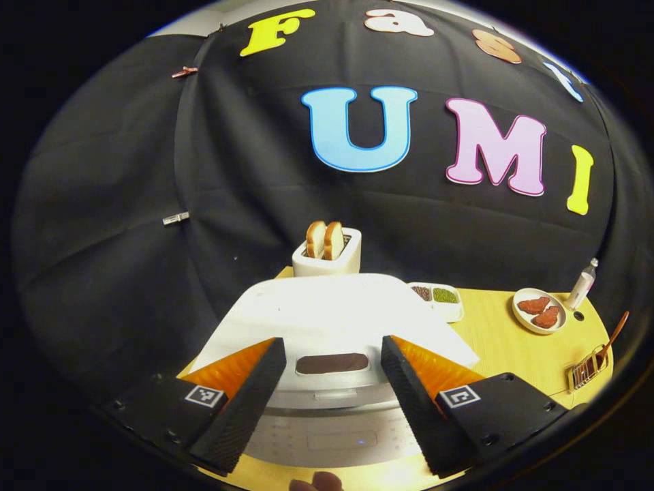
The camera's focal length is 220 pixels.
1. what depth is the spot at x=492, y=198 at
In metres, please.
0.47 metres.
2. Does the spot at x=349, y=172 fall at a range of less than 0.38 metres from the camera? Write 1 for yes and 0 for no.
0
